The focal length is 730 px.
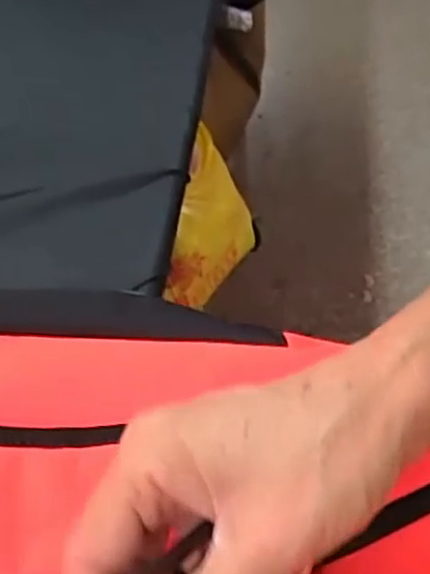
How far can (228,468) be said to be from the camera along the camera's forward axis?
217 millimetres

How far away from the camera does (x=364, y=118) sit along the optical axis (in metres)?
1.671

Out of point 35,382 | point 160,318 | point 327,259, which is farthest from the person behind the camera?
point 327,259

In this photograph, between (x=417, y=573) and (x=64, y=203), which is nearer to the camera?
(x=417, y=573)

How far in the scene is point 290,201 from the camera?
1.479 metres

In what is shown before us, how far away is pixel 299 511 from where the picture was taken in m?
0.207

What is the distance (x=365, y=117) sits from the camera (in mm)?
1675

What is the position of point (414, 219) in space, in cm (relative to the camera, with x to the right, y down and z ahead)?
(40.9, -13.7, 151.1)

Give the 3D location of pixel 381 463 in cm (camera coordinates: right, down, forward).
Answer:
(5.0, 5.3, 21.7)

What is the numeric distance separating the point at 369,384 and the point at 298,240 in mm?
1197

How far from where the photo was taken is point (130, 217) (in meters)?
0.452

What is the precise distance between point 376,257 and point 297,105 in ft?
1.399

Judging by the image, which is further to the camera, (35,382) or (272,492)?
(35,382)

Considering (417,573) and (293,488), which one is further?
(417,573)

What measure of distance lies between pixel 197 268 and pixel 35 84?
25.3 cm

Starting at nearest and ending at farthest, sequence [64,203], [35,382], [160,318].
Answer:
[35,382] → [160,318] → [64,203]

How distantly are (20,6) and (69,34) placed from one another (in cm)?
5.0

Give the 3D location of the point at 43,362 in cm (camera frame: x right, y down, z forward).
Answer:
(-7.9, 3.5, 33.8)

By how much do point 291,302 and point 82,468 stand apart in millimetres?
1077

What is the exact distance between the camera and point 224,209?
0.763m

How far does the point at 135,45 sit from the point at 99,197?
352 mm

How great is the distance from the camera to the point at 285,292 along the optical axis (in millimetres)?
1352

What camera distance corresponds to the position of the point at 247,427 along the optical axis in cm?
22.0
